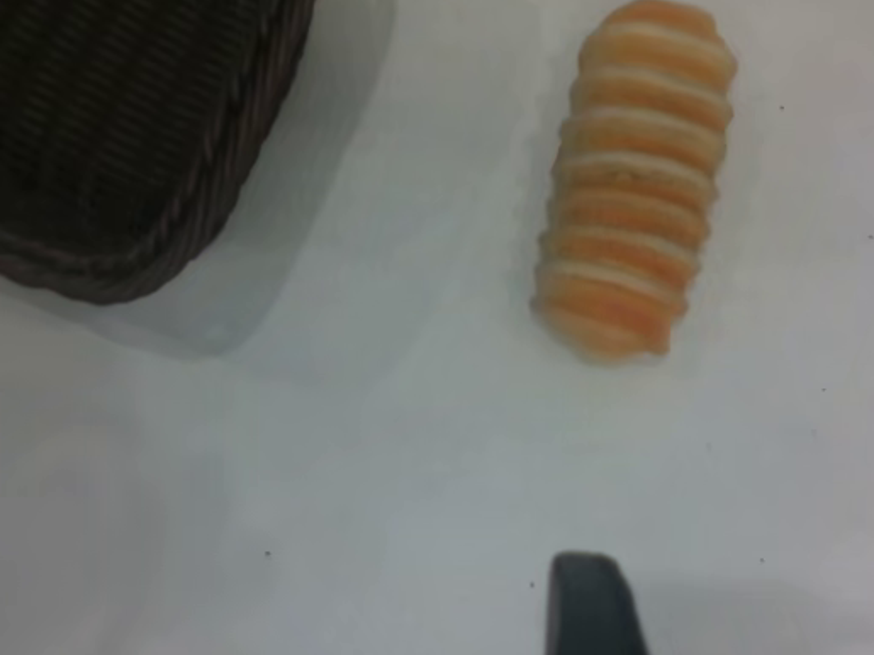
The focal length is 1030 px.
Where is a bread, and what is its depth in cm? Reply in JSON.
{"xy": [637, 173], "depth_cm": 39.4}
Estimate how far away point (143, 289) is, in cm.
35.8
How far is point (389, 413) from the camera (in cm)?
42.6
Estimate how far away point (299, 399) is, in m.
0.431
